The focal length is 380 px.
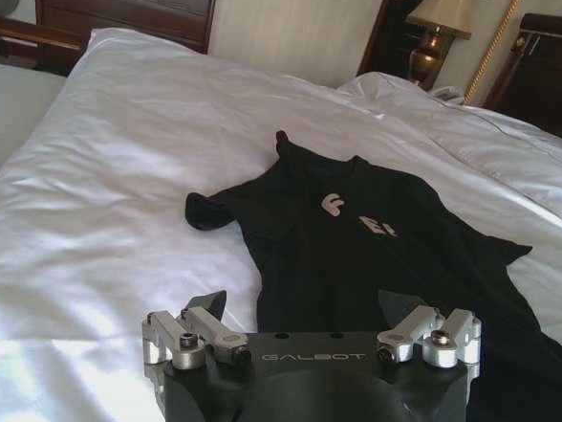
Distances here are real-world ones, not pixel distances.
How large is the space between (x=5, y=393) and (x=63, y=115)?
1.744ft

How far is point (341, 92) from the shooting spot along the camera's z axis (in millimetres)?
1787

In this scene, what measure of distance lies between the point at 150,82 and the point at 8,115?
385mm

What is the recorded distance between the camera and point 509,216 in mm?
828

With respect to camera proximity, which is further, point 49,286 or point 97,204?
point 97,204

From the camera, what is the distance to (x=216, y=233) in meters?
0.44

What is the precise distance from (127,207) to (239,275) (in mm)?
169

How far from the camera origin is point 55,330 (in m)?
0.29

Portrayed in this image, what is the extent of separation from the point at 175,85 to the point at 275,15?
2798 mm

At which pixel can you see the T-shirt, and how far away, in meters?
(357, 247), 0.489 meters

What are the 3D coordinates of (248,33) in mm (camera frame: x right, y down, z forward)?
(-295, -1593, 3378)

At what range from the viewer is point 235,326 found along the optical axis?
1.115 ft

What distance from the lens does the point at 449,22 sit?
7.673 ft

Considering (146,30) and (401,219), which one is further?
(146,30)

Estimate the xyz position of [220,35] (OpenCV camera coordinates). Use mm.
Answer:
(-535, -1543, 3323)

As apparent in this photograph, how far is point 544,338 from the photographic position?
438mm

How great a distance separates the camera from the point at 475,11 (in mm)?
2473
